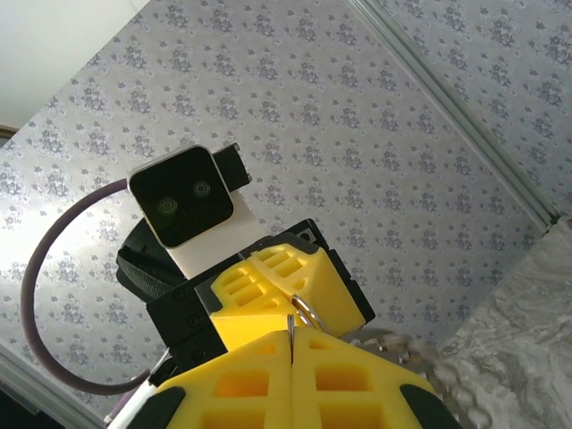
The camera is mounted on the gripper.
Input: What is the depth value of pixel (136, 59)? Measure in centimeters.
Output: 68.7 centimeters
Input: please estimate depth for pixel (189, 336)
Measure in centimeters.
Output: 16.8 centimeters
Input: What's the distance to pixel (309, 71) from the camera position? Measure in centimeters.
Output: 73.5 centimeters
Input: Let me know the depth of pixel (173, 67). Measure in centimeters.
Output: 69.8 centimeters
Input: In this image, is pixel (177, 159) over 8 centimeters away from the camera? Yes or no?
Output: Yes
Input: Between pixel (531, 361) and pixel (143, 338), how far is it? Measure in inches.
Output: 28.7 inches
